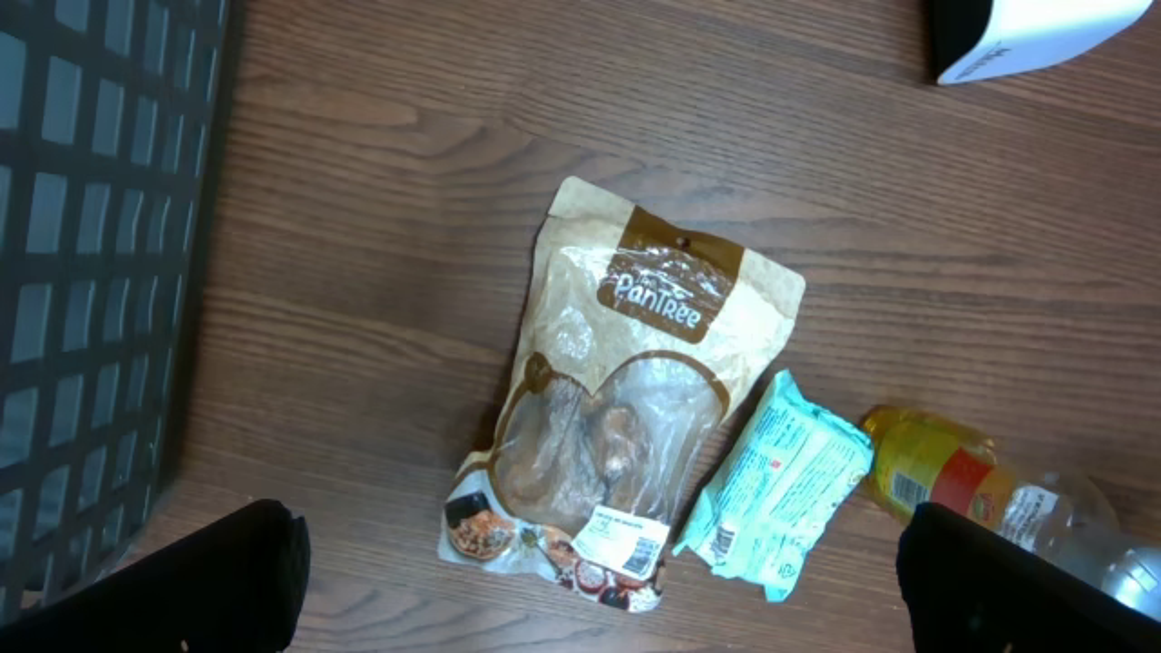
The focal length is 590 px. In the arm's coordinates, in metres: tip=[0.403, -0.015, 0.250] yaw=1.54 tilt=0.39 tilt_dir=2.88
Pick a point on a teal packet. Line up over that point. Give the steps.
Teal packet: at (795, 465)
Where the gripper would land: (545, 357)
Gap right in the picture ≈ 0.143 m
Gap up in the picture ≈ -0.063 m
Picture right, in the arm's axes = (cos(yaw), sin(yaw)) = (cos(1.54), sin(1.54)) = (0.031, 1.000)
Picture up, in the arm's axes = (-sin(yaw), cos(yaw)) = (-1.000, 0.031)
Move = gap right × picture right + gap up × picture up = 0.143 × (0.031, 1.000) + (-0.063) × (-1.000, 0.031) = (0.067, 0.141) m
Target = tip + move = (0.403, -0.015) + (0.067, 0.141) = (0.470, 0.126) m
Distance to move = √(0.067² + 0.141²) = 0.156 m
Lined up already (within 0.02 m)? 0.156 ≥ 0.02, so no
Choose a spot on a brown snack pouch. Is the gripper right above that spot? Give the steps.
Brown snack pouch: at (663, 307)
Where the gripper would land: (545, 357)
Gap right in the picture ≈ 0.066 m
Gap up in the picture ≈ 0.027 m
Picture right, in the arm's axes = (cos(yaw), sin(yaw)) = (cos(1.54), sin(1.54)) = (0.031, 1.000)
Picture up, in the arm's axes = (-sin(yaw), cos(yaw)) = (-1.000, 0.031)
Move = gap right × picture right + gap up × picture up = 0.066 × (0.031, 1.000) + 0.027 × (-1.000, 0.031) = (-0.025, 0.067) m
Target = tip + move = (0.403, -0.015) + (-0.025, 0.067) = (0.378, 0.052) m
Distance to move = √((-0.025)² + 0.067²) = 0.072 m
Lined up (within 0.02 m)? 0.072 ≥ 0.02, so no
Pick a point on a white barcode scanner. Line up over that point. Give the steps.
White barcode scanner: at (1002, 37)
Where the gripper would land: (545, 357)
Gap right in the picture ≈ 0.228 m
Gap up in the picture ≈ 0.165 m
Picture right, in the arm's axes = (cos(yaw), sin(yaw)) = (cos(1.54), sin(1.54)) = (0.031, 1.000)
Picture up, in the arm's axes = (-sin(yaw), cos(yaw)) = (-1.000, 0.031)
Move = gap right × picture right + gap up × picture up = 0.228 × (0.031, 1.000) + 0.165 × (-1.000, 0.031) = (-0.158, 0.233) m
Target = tip + move = (0.403, -0.015) + (-0.158, 0.233) = (0.245, 0.218) m
Distance to move = √((-0.158)² + 0.233²) = 0.282 m
Lined up already (within 0.02 m)? 0.282 ≥ 0.02, so no
